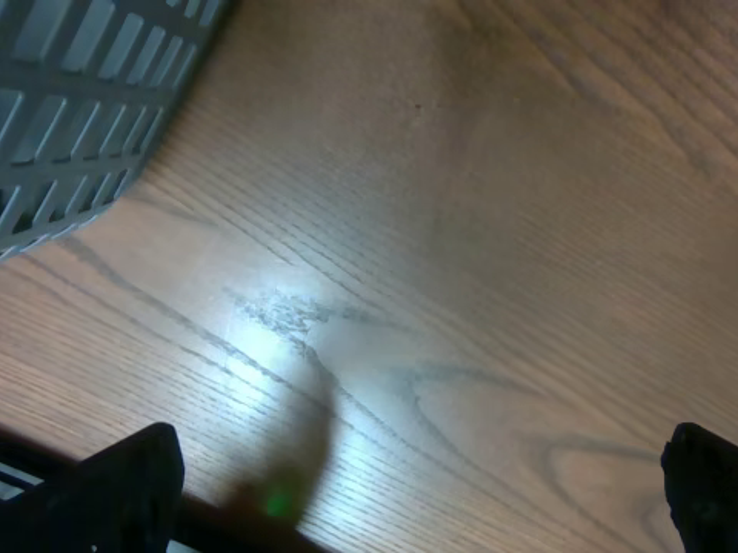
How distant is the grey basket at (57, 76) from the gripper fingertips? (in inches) Around 6.5 in, I'd say.
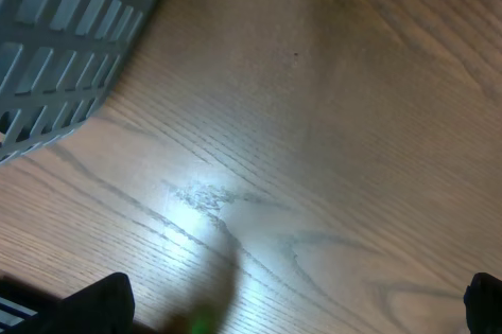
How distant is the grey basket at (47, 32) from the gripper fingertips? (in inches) Around 6.5 in, I'd say.
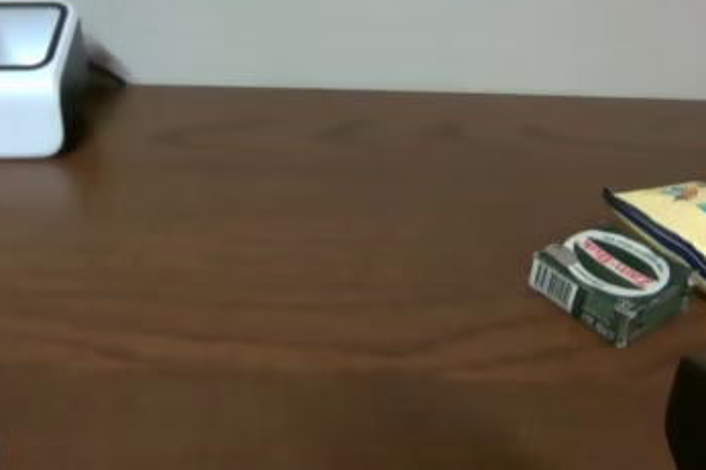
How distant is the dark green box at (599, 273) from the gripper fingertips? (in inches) Around 11.8 in, I'd say.
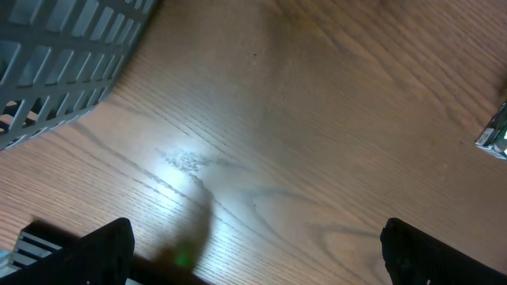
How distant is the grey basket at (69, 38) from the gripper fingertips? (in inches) Around 6.5 in, I'd say.
